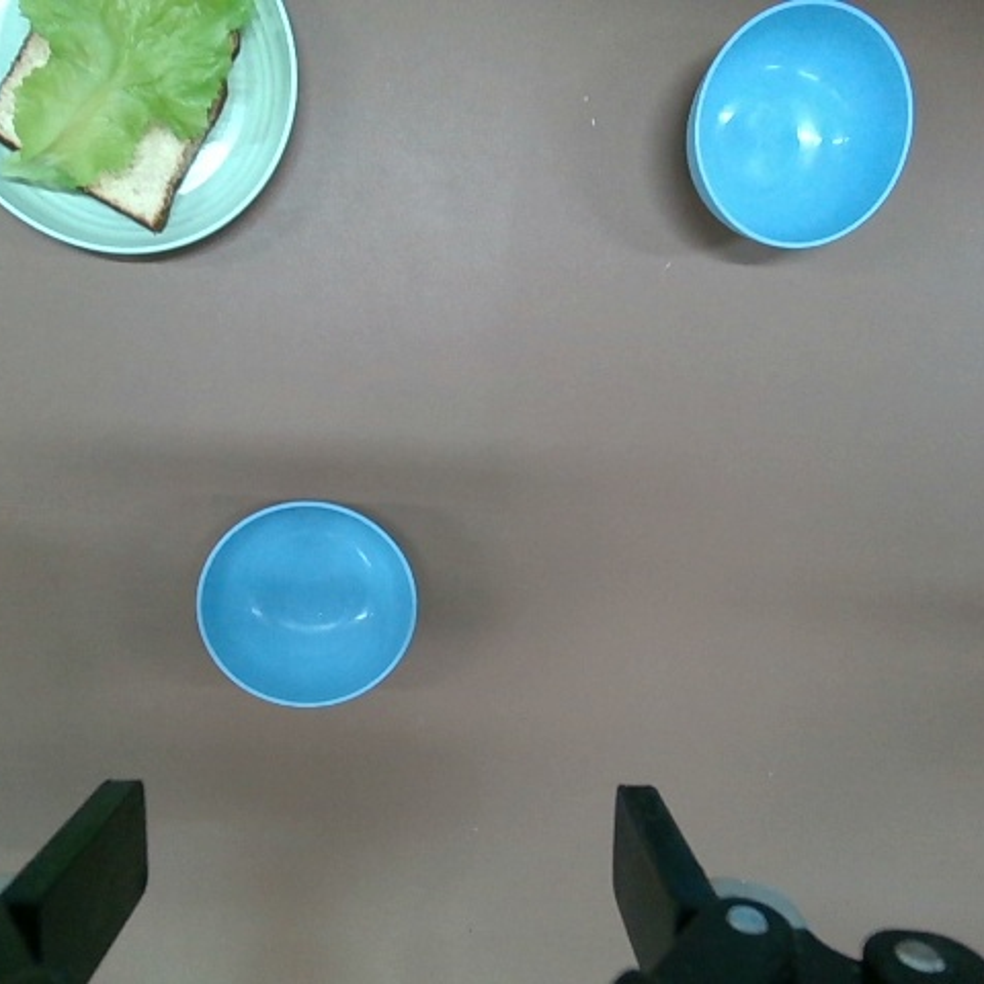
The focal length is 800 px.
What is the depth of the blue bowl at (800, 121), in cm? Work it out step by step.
Real span ~ 12.9 cm
Edge pixels: (706, 75), (898, 171)
Apparent span = sqrt((898 - 706)**2 + (171 - 75)**2) = 215 px
Depth = focal length * real span / apparent span = 800 * 12.9 / 215 = 48.0 cm
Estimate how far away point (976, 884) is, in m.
0.661
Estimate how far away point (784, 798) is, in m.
0.620
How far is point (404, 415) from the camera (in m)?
0.519
